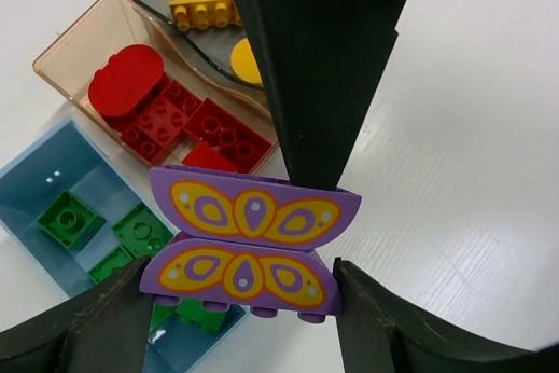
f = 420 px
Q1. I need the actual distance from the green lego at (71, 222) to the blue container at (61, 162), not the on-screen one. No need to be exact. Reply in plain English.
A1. It comes to 2 in.

